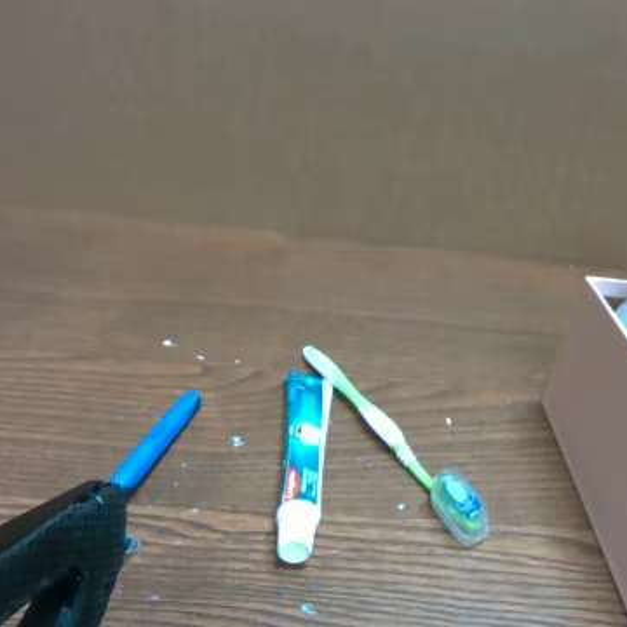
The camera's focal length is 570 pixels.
<question>how far forward must the claw go to be level with the green toothbrush located at (455, 498)
[inches]</question>
<answer>6.1 inches</answer>
<question>Estimate the left/right move needed to align the gripper with the green toothbrush located at (455, 498). [inches]</question>
<answer>1.3 inches to the right</answer>
